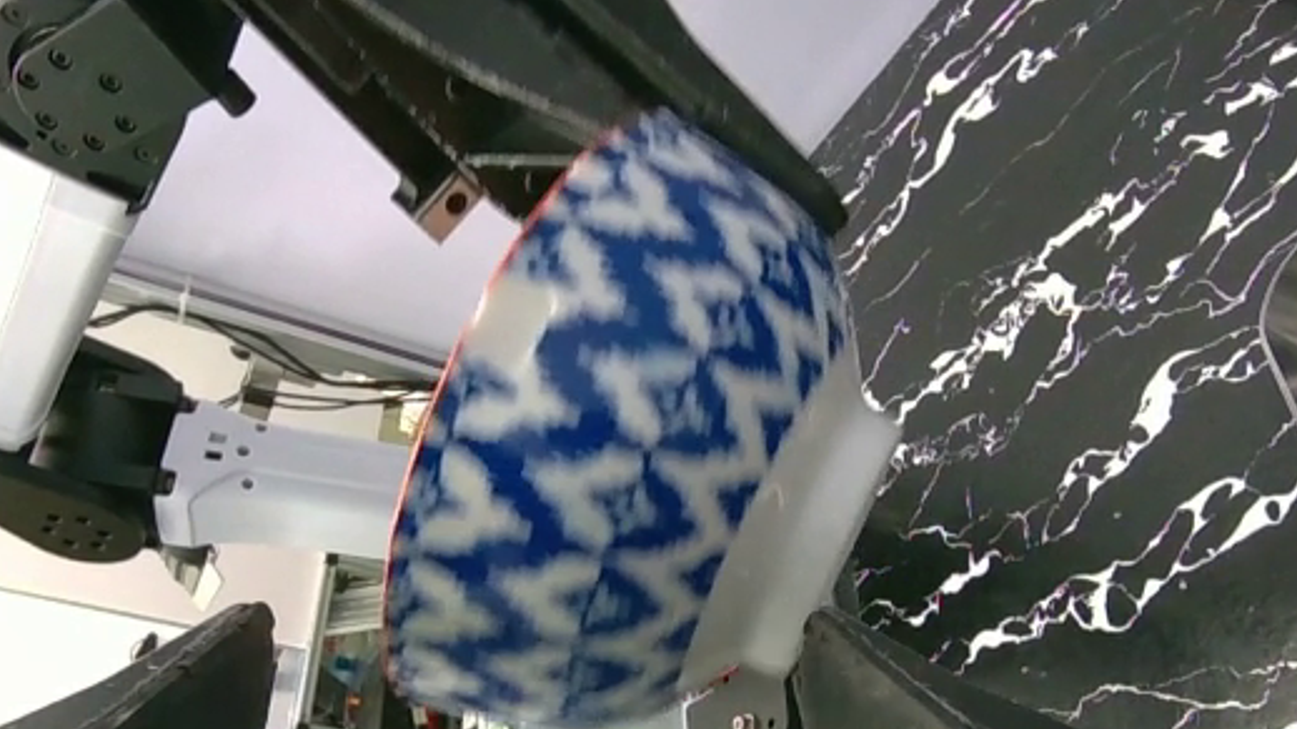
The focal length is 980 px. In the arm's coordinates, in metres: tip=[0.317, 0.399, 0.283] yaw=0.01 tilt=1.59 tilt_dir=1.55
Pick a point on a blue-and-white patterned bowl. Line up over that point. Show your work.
Blue-and-white patterned bowl: at (659, 329)
Going straight down, the gripper lands at: (526, 619)
Gap right in the image ≈ 0.043 m
Gap up in the image ≈ 0.020 m
Image right, in the arm's axes = (cos(yaw), sin(yaw)) = (cos(0.01), sin(0.01)) = (1.000, 0.010)
Image up, in the arm's axes = (-sin(yaw), cos(yaw)) = (-0.010, 1.000)
Move = gap right × image right + gap up × image up = 0.043 × (1.000, 0.010) + 0.020 × (-0.010, 1.000) = (0.043, 0.020) m
Target = tip + move = (0.317, 0.399) + (0.043, 0.020) = (0.360, 0.419) m
Distance to move = √(0.043² + 0.020²) = 0.047 m
Already lined up (within 0.02 m)? 0.047 ≥ 0.02, so no
